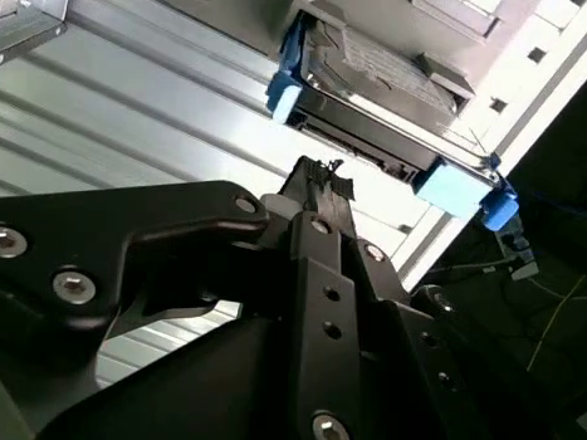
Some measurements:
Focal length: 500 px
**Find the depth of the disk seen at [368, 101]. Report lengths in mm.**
209mm or so.

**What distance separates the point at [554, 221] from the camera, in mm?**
Roughly 1306mm from the viewpoint.

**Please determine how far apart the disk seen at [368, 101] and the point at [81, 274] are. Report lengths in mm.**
Close to 160mm.

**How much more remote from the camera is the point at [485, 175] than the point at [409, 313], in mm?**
About 116mm.

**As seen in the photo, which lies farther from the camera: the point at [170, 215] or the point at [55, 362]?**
It's the point at [170, 215].

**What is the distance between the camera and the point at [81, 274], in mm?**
About 74mm.

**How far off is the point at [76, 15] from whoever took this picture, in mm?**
The depth is 334mm.

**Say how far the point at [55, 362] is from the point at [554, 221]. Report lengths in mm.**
Estimated: 1430mm.

